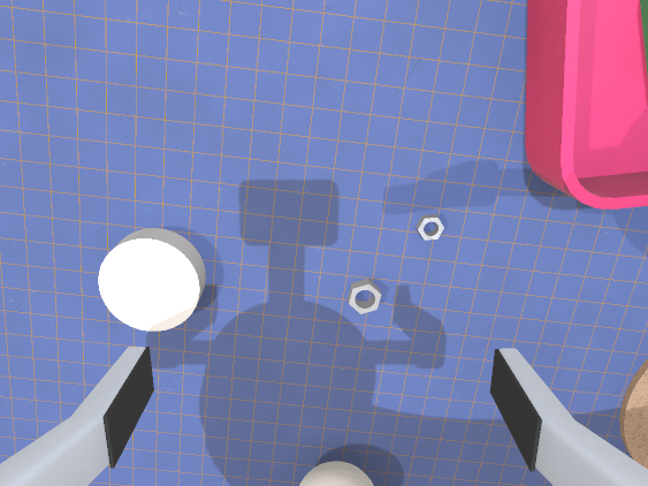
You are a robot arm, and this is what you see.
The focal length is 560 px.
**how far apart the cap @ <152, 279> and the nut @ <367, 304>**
approximately 9.3cm

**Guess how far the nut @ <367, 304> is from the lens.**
approximately 24.8cm

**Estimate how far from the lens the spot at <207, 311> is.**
approximately 25.1cm

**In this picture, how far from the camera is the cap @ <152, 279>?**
approximately 23.0cm

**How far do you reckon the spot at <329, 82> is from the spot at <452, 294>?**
approximately 10.7cm

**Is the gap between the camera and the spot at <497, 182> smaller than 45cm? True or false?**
true

